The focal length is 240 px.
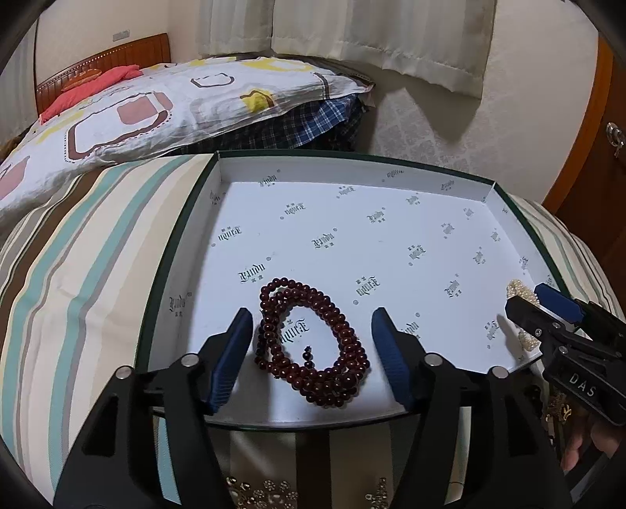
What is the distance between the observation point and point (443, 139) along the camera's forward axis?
0.647 metres

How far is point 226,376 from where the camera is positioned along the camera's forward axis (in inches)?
2.97

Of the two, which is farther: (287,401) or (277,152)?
(277,152)

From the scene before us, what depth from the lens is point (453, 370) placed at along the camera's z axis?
6.6 centimetres

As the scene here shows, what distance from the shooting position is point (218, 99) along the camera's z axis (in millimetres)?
437

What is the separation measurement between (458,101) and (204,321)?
2.704ft

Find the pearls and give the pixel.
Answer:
(526, 294)

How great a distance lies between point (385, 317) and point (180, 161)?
303 millimetres

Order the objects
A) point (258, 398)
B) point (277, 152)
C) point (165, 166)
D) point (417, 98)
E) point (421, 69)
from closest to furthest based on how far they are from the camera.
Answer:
point (258, 398)
point (277, 152)
point (165, 166)
point (421, 69)
point (417, 98)

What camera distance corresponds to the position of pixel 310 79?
0.555 metres

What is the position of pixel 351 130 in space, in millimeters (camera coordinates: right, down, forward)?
(143, -455, 813)

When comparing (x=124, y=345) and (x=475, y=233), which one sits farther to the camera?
(x=475, y=233)

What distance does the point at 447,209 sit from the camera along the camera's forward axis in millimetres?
229

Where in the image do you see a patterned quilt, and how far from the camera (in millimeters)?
(137, 106), 354 millimeters

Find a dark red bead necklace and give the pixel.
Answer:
[313, 345]

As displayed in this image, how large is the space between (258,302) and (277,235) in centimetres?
5.8

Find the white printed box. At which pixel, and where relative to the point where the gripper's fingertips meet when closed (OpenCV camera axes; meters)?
(391, 219), offset (0.070, -0.064, 0.074)

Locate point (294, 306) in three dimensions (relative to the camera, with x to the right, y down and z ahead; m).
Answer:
(-0.011, 0.032, 0.140)

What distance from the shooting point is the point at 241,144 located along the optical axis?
546 millimetres

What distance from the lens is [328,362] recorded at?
0.392ft

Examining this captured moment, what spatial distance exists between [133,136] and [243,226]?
0.372 meters
